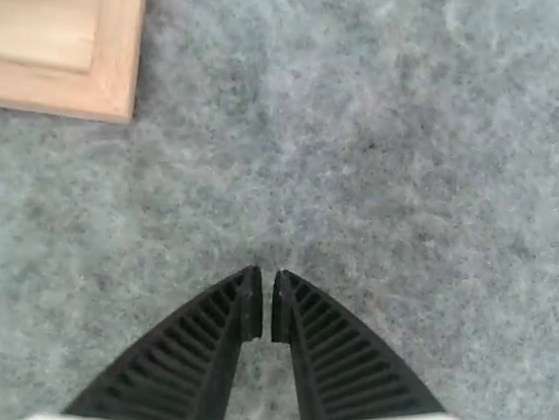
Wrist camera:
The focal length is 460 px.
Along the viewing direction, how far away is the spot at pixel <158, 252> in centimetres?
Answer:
13.1 cm
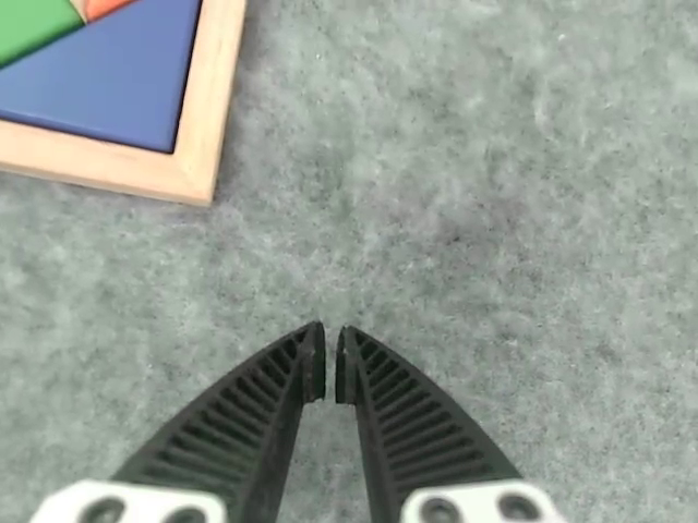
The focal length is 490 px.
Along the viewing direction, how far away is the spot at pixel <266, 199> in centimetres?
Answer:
13.9 cm
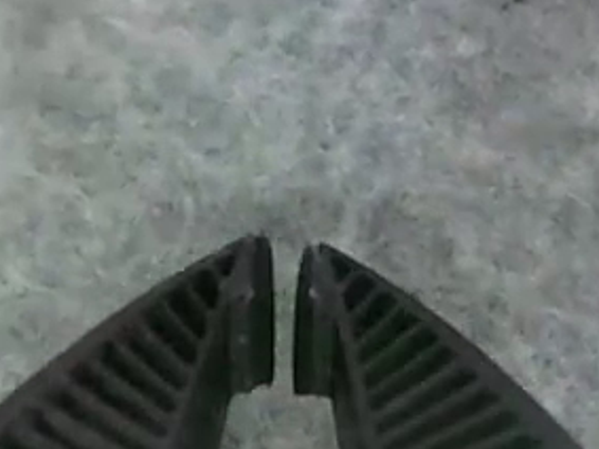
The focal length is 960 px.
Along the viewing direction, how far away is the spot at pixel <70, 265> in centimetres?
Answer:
13.3 cm
